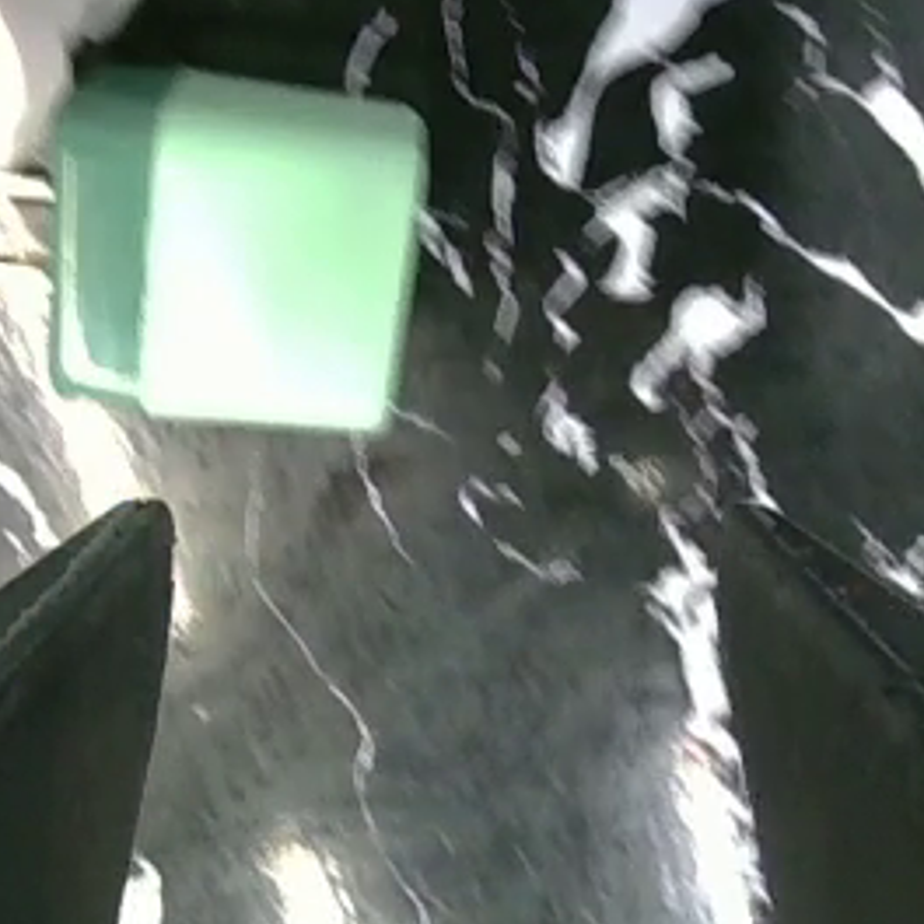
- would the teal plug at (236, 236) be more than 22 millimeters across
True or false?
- True.
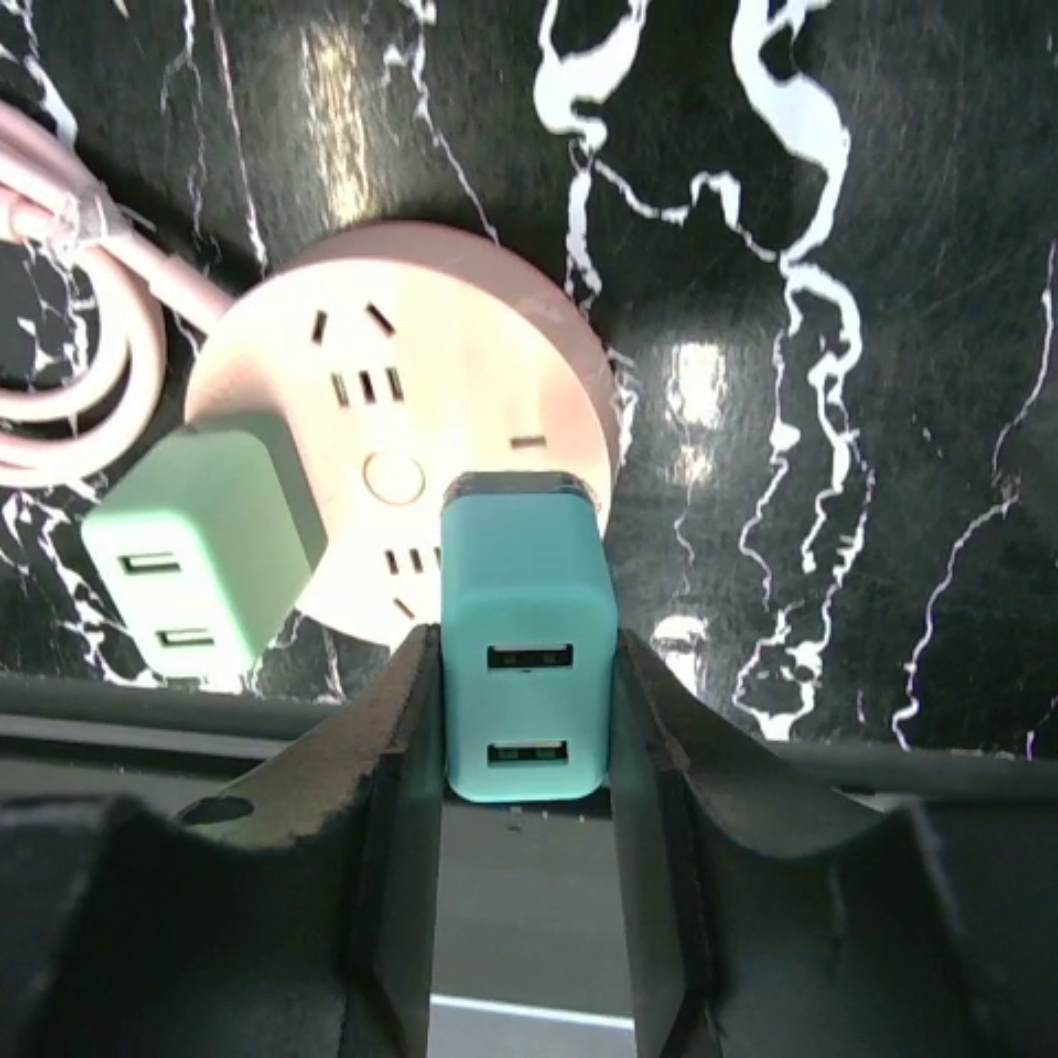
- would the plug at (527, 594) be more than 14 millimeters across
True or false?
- True.
